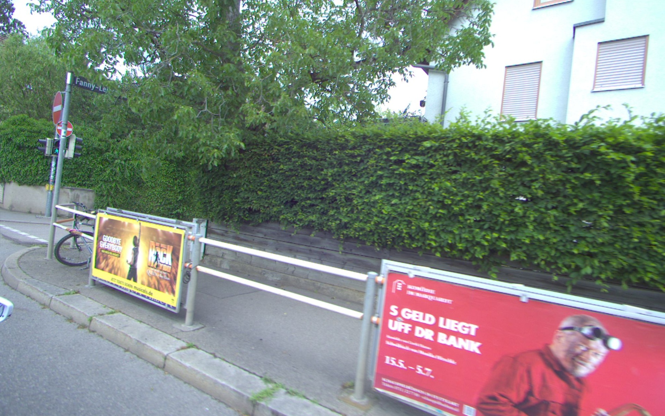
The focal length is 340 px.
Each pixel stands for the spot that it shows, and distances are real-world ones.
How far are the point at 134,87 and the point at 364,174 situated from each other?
3.37 metres

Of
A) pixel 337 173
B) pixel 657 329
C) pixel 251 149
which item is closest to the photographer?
pixel 657 329

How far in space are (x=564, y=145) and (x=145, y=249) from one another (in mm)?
5094

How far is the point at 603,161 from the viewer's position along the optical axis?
377cm

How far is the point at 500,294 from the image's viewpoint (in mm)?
4543

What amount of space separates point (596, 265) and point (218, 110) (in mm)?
5674

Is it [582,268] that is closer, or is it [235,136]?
[582,268]

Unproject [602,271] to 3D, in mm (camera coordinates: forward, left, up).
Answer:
(3761, -2954, -578)

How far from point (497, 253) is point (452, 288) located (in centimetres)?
77

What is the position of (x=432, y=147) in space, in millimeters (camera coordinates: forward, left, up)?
(4696, -1355, 923)

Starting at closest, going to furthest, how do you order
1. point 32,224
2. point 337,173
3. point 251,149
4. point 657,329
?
1. point 657,329
2. point 337,173
3. point 251,149
4. point 32,224

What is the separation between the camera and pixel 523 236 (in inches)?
162

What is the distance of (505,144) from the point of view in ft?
14.1

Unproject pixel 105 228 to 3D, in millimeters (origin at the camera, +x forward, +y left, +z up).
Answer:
(4508, 3016, -140)

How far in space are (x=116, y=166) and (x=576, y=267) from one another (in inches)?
634

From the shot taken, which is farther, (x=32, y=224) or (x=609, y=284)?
(x=32, y=224)

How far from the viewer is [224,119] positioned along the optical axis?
569 centimetres

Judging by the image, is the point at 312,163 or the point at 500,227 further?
the point at 312,163

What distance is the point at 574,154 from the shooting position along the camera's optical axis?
394 cm

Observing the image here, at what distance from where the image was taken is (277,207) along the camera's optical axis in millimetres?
6025

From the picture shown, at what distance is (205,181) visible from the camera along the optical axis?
677 cm

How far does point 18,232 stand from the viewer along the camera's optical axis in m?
9.45

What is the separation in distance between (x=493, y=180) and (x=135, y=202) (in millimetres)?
15417
